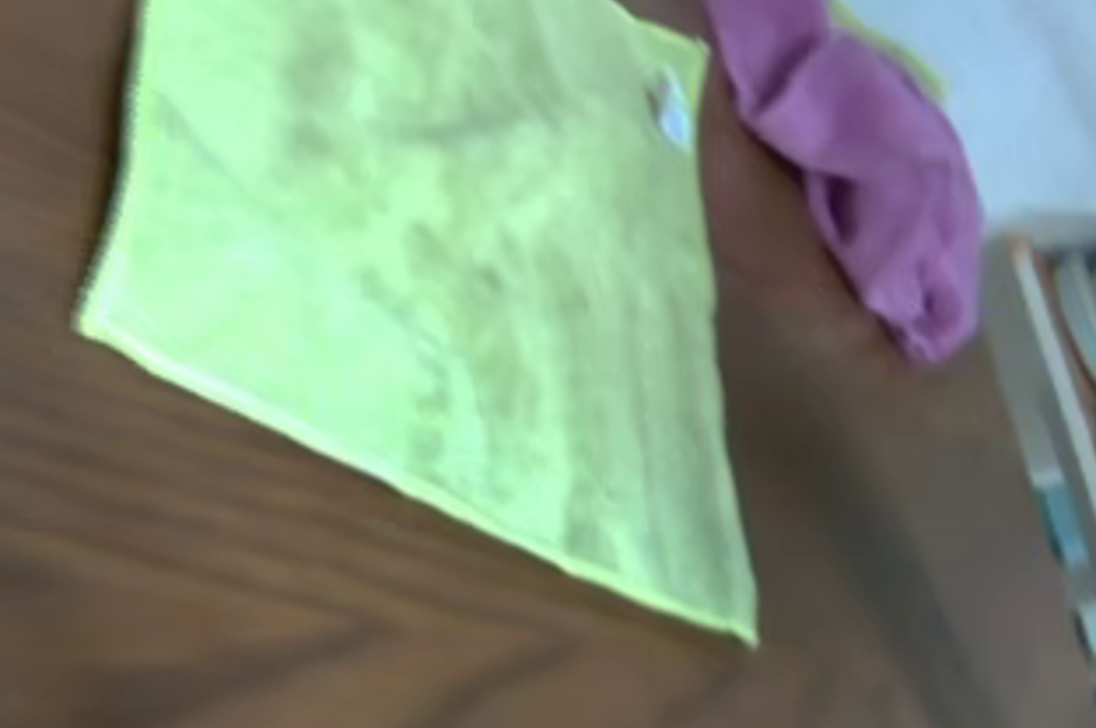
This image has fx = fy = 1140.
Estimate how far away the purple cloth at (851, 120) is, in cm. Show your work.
Real span ~ 8.0 cm
Endpoints: (791, 161), (911, 82)
Span in pixels = sqrt((911 - 791)**2 + (161 - 82)**2) = 144 px
Depth = focal length * real span / span in pixels = 1140 * 8.0 / 144 = 63.3 cm
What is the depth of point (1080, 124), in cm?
116.1
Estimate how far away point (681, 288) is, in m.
0.48
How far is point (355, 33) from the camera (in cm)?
35.2
